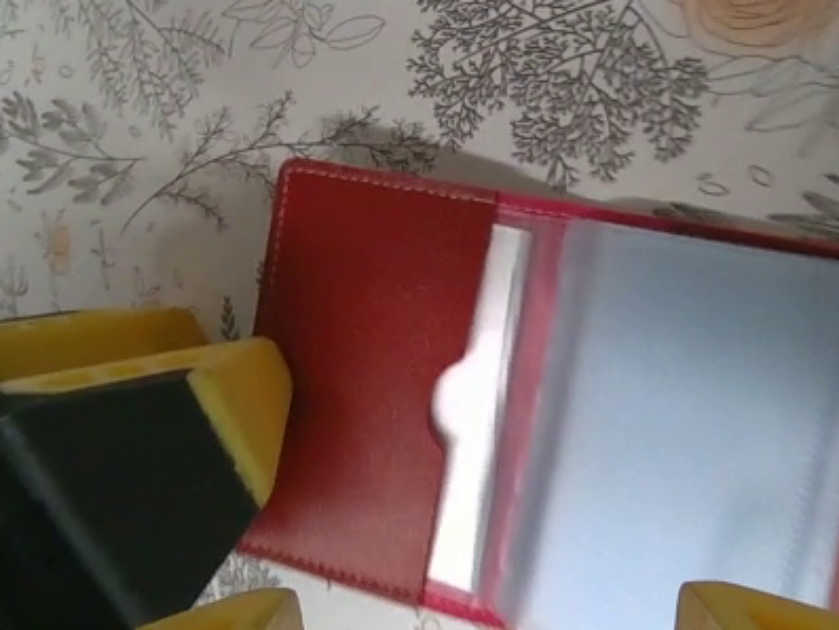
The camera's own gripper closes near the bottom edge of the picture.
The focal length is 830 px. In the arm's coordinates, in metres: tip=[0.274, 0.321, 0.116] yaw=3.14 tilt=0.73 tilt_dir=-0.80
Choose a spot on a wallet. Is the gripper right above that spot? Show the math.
Wallet: pixel (711, 413)
Spot straight below the gripper: (728, 494)
Gap right in the picture ~ -0.003 m
Gap up in the picture ~ 0.017 m
Picture right, in the arm's axes = (cos(yaw), sin(yaw)) = (cos(3.14), sin(3.14)) = (-1.000, 0.002)
Picture up, in the arm's axes = (-sin(yaw), cos(yaw)) = (-0.002, -1.000)
Move = gap right * picture right + gap up * picture up = -0.003 * (-1.000, 0.002) + 0.017 * (-0.002, -1.000) = (0.003, -0.017) m
Goal = tip + move = (0.274, 0.321) + (0.003, -0.017) = (0.277, 0.304) m
Length of the move = sqrt(0.003**2 + (-0.017)**2) = 0.017 m
Lined up (within 0.02 m)? 0.017 < 0.02, so yes
